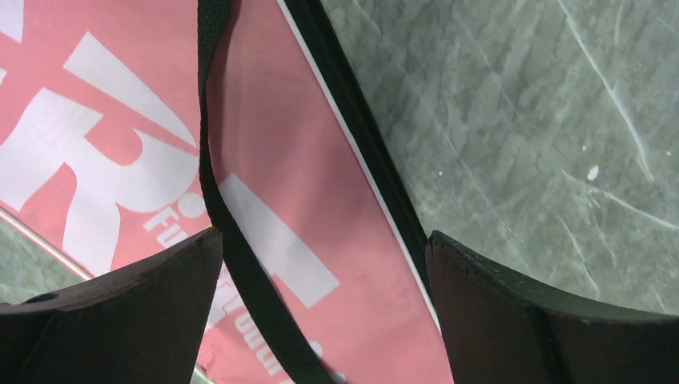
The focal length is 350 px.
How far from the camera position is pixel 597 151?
0.180 m

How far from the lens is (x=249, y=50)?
0.519 ft

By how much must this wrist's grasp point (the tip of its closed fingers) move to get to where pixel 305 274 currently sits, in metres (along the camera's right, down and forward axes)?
(-0.012, 0.027, 0.041)

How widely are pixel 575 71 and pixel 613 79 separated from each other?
0.066 feet

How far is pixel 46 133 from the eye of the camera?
0.169 m

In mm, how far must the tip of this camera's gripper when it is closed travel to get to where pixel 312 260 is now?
43

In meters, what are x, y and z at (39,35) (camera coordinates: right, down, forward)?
(-0.136, -0.072, 0.156)

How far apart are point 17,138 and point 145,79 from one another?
0.245 ft

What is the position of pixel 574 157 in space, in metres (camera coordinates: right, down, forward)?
(0.125, -0.020, 0.181)

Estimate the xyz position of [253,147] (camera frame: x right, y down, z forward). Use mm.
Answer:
(-42, -23, 172)

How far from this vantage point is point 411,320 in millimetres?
197

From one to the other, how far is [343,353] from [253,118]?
0.141m

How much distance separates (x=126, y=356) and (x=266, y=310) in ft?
0.377

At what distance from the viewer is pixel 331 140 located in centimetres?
17.0

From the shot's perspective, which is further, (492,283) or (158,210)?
(158,210)

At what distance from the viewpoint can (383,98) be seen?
0.174 metres

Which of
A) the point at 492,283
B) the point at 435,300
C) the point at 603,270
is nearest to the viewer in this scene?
the point at 492,283

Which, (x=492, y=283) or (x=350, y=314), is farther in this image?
(x=350, y=314)

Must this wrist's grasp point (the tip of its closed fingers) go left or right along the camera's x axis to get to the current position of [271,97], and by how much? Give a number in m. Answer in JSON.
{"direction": "left", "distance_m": 0.026}

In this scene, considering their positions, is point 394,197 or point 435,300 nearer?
point 435,300

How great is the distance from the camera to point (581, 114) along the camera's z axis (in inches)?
6.87

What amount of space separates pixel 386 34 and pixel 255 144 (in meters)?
0.082

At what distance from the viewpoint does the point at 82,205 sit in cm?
18.0

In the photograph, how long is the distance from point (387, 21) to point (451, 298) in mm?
127

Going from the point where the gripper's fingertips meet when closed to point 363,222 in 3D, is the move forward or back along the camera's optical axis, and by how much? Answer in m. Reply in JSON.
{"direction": "forward", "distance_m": 0.032}

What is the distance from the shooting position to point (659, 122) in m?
0.175

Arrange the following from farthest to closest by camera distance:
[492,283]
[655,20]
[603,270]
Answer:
[603,270] → [655,20] → [492,283]
